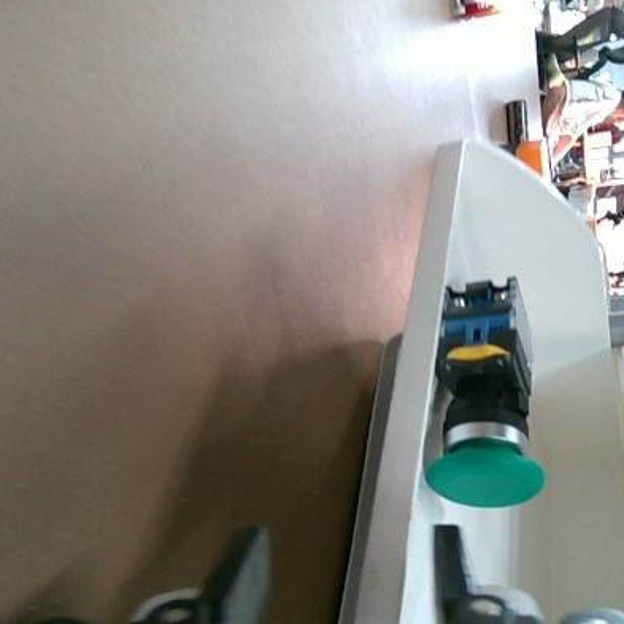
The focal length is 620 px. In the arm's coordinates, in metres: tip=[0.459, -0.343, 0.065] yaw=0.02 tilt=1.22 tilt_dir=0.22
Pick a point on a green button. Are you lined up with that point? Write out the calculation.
Green button: pixel (477, 477)
Going straight down, the gripper lands at: (138, 538)
Offset right in the picture ≈ 0.109 m
Offset up in the picture ≈ 0.006 m
Picture right, in the arm's axes = (cos(yaw), sin(yaw)) = (cos(0.02), sin(0.02)) = (1.000, 0.020)
Picture up, in the arm's axes = (-sin(yaw), cos(yaw)) = (-0.020, 1.000)
Move = offset right · picture right + offset up · picture up = 0.109 · (1.000, 0.020) + 0.006 · (-0.020, 1.000) = (0.109, 0.008) m
Goal = tip + move = (0.459, -0.343) + (0.109, 0.008) = (0.568, -0.335) m
Distance to move = √(0.109² + 0.008²) = 0.109 m
Lined up (within 0.02 m)? 0.109 ≥ 0.02, so no
